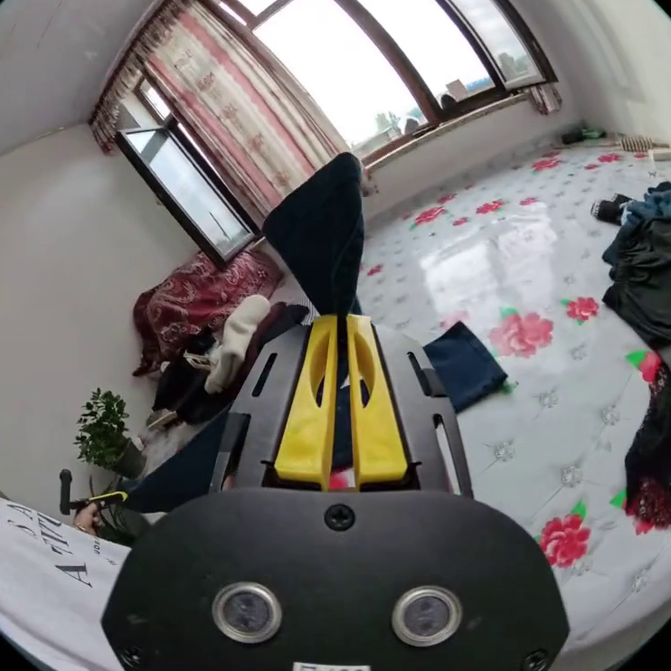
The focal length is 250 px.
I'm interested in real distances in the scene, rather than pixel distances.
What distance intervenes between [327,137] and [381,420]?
1770mm

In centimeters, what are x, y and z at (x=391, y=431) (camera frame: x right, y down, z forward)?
(1.6, 2.8, 6.9)

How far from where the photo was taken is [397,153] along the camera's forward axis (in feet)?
4.28

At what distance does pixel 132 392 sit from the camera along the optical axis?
1.39 m

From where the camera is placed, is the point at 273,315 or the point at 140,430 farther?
the point at 140,430

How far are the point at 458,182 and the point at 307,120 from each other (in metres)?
1.04

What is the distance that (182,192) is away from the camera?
1.52 meters

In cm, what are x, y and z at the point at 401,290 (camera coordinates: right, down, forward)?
(23.7, -15.9, 88.7)

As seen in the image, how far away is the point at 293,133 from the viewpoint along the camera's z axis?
1283 mm

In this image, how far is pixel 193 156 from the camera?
146.9 cm

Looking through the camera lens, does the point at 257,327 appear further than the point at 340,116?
No

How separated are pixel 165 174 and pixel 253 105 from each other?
85.2cm

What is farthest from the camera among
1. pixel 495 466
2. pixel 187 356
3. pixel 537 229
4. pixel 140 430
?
pixel 140 430

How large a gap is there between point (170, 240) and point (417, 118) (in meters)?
2.14

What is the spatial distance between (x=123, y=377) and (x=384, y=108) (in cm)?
259.5

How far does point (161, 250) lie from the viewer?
5.581 feet

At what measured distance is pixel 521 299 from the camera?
52.9cm

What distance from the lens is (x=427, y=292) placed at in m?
0.79

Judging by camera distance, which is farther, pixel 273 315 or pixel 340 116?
pixel 340 116

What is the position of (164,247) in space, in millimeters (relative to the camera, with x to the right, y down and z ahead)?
(-1406, -705, 1718)

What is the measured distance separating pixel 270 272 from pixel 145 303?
0.99m

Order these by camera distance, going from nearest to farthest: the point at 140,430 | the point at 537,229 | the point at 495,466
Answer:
the point at 495,466 → the point at 537,229 → the point at 140,430

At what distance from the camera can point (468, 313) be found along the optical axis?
0.61 meters
